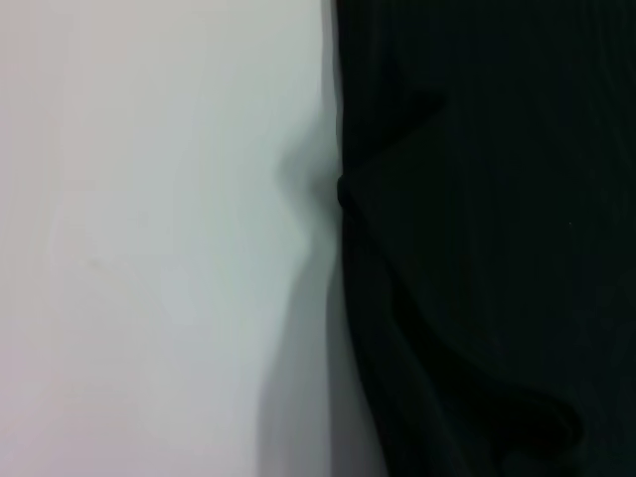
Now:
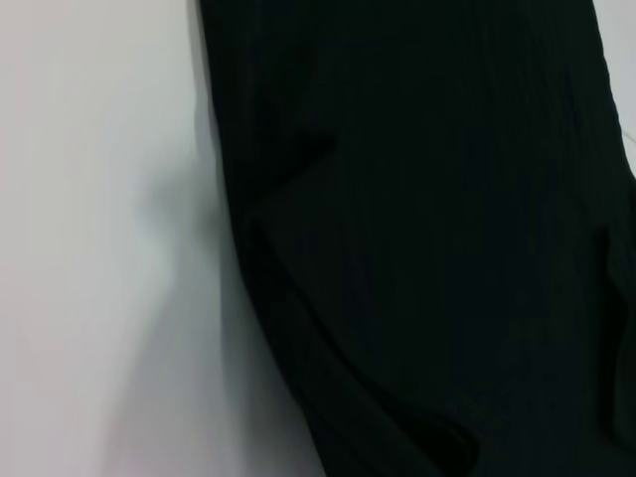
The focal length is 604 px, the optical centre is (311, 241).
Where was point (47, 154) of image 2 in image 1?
[196, 118]
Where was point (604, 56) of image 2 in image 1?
out of view
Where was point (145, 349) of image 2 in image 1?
[276, 311]
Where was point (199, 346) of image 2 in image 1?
[324, 314]
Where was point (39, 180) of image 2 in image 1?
[188, 142]
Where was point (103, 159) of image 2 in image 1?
[244, 126]
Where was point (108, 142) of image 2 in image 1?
[248, 111]
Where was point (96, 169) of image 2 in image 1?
[238, 135]
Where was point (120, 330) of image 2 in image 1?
[255, 290]
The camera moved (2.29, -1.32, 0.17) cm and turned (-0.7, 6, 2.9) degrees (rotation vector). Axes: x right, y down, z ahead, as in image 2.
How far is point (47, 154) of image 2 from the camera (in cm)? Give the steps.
Same point in image 1: (196, 118)
Lens distortion: small
Corrected for the turn = (196, 118) rotated by (0.7, -6, -2.9) degrees = (122, 115)
Parallax in x = 122 - 47 = 75 px
Pixels from centre = 122 - 311 = -189 px
Depth = (focal length × move right - pixels from centre × move ahead) / parallax = (604 × 2.29 - (-189) × 0.17) / 75 = (1383.16 - (-32.13)) / 75 = 1415.29 / 75 = 18.9 cm
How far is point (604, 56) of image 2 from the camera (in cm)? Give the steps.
Same point in image 1: out of view, so can't triangulate
Depth by eye ≈ 62.8 cm
